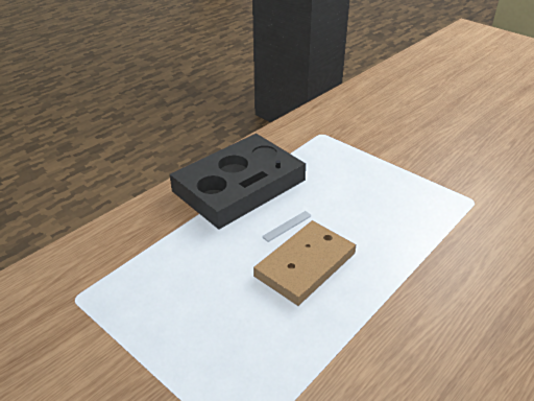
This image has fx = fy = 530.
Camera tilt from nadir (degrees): 51
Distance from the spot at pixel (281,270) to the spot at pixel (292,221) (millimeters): 123
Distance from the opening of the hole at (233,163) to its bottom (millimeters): 19
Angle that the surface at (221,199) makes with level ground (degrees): 0
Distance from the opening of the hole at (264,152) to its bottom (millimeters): 4
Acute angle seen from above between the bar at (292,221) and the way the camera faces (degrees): 50
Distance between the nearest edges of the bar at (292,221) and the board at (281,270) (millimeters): 21
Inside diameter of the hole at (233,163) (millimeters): 52
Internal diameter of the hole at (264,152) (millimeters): 44
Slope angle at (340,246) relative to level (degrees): 0
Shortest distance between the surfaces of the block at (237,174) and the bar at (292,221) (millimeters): 59
